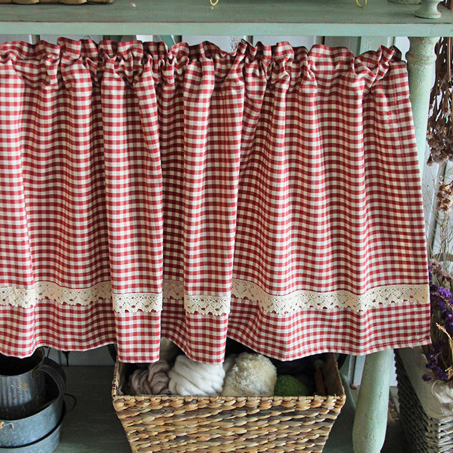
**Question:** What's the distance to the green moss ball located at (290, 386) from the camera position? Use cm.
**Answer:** around 135.6 centimeters

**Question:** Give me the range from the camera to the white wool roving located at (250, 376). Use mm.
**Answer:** around 1344 millimeters

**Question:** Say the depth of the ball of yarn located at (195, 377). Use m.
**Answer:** around 1.329 meters

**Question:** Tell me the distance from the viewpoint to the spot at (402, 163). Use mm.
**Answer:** around 1207 millimeters

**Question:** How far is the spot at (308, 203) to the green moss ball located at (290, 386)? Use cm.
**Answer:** around 31.1 centimeters

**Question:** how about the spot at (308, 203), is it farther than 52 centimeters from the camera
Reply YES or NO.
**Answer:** YES

